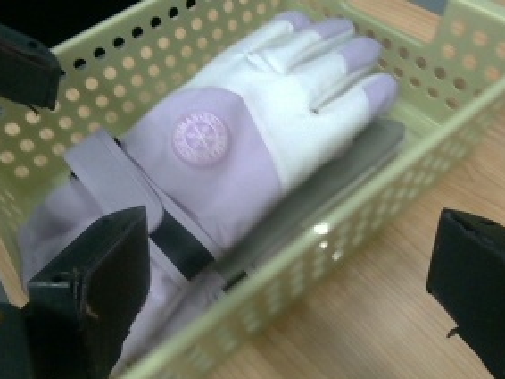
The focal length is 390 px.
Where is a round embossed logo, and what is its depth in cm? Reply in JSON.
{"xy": [200, 134], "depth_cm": 20.2}
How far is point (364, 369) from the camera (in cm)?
20.0
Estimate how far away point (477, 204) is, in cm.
24.1
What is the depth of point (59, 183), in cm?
28.6
